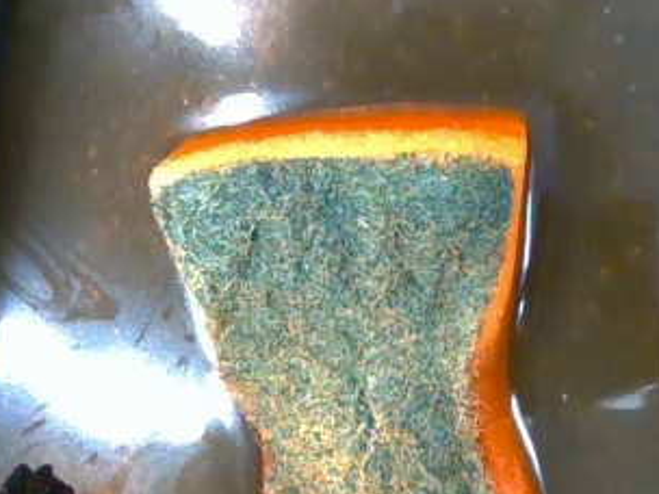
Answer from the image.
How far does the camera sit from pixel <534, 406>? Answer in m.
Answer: 0.123 m
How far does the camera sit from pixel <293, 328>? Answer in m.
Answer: 0.105 m
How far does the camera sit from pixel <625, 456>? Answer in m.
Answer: 0.123 m
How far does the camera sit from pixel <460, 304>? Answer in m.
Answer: 0.101 m
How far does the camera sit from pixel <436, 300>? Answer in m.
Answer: 0.101 m
